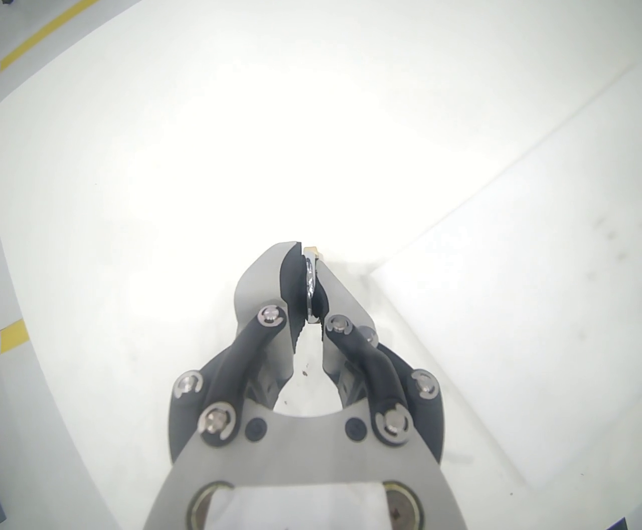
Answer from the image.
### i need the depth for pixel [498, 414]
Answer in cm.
Looks like 15.7cm.

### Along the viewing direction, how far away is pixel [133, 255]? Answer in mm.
The depth is 180mm.

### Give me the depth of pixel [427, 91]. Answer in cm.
Around 17.0cm.

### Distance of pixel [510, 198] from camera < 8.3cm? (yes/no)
No

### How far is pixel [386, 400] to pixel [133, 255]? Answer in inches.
About 7.9in apart.

